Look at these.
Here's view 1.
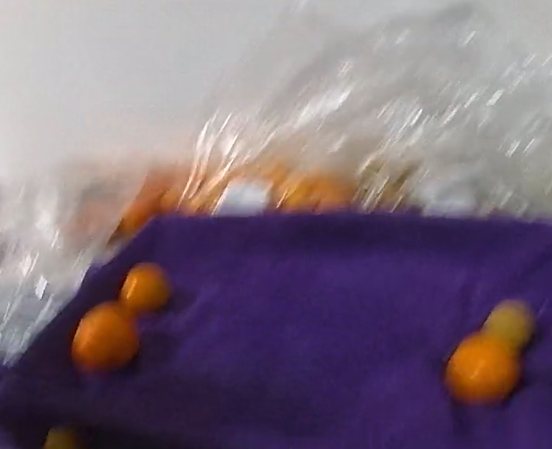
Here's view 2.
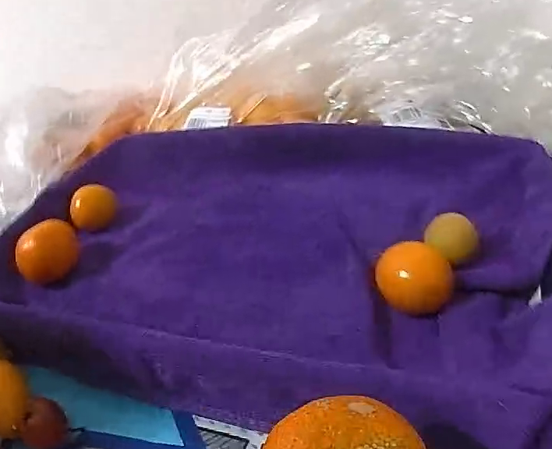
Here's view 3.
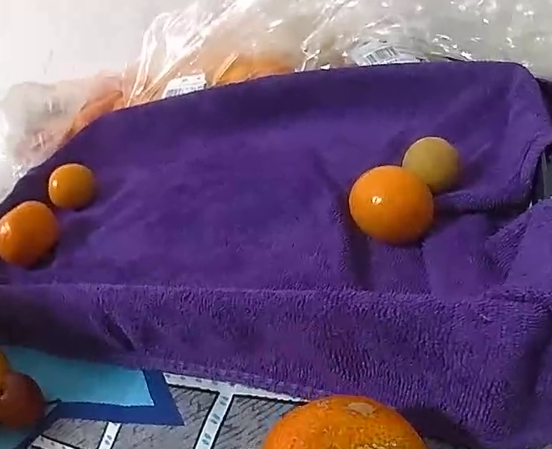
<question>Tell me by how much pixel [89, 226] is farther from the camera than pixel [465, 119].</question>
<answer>about 4.1 cm</answer>
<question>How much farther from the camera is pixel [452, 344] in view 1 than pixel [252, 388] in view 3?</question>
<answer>8.7 cm</answer>
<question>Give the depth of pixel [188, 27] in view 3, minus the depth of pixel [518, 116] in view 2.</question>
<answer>9.6 cm</answer>
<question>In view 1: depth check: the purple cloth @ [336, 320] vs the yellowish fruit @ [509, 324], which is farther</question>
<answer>the purple cloth</answer>
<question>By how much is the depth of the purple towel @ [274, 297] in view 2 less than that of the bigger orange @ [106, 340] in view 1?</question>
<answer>4.4 cm</answer>
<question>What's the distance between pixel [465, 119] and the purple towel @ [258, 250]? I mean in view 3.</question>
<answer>about 13.8 cm</answer>
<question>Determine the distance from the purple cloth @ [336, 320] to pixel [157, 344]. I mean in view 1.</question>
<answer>about 11.6 cm</answer>
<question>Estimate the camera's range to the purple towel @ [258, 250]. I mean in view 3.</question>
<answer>about 21.2 cm</answer>
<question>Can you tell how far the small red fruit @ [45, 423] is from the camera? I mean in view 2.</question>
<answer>about 17.4 cm</answer>
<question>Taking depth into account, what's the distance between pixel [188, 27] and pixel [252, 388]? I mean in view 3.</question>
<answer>about 37.2 cm</answer>
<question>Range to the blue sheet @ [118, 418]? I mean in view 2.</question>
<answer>about 18.7 cm</answer>
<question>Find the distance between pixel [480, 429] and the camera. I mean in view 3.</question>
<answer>about 11.0 cm</answer>
